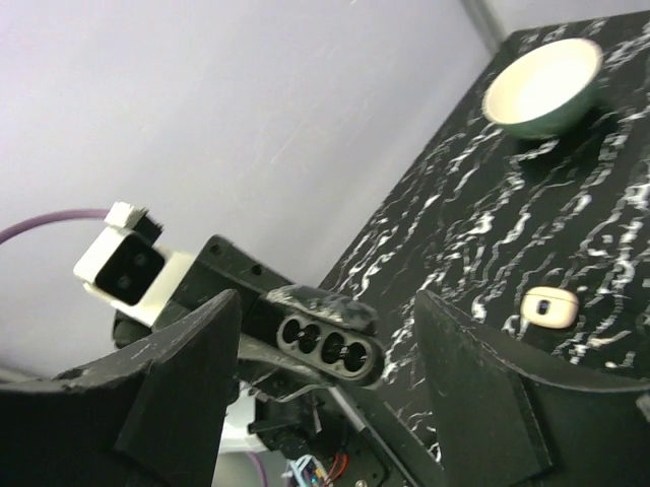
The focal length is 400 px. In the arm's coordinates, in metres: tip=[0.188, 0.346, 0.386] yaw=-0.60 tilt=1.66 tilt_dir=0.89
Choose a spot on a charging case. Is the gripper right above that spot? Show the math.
Charging case: pixel (547, 304)
Going straight down, the gripper lands: below the image
Error right in the image ~ 0.029 m
Error up in the image ~ 0.183 m
Image right, in the arm's axes = (cos(yaw), sin(yaw)) = (cos(-0.60), sin(-0.60)) = (0.825, -0.565)
Image up, in the arm's axes = (-sin(yaw), cos(yaw)) = (0.565, 0.825)
Move = error right * image right + error up * image up = 0.029 * (0.825, -0.565) + 0.183 * (0.565, 0.825) = (0.127, 0.135) m
New position = tip + move = (0.188, 0.346) + (0.127, 0.135) = (0.315, 0.481) m
Length of the move = sqrt(0.127**2 + 0.135**2) = 0.185 m
Lined up (within 0.02 m)? 0.185 >= 0.02, so no
